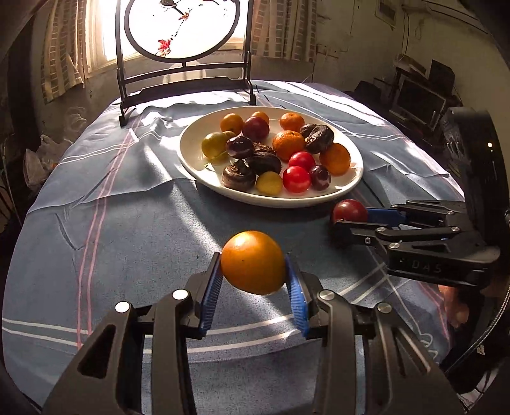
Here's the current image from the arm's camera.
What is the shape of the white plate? Oval
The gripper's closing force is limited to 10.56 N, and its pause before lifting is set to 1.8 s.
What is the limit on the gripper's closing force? 10.56 N
Find the distance between the blue striped cloth near column 127, row 230 and the camera. (Unit: millimeters) Just the number. 175
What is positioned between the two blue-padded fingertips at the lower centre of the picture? It is a round orange fruit.
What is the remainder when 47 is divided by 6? The remainder is 5.
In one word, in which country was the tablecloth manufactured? Unknown; the photo cannot show this.
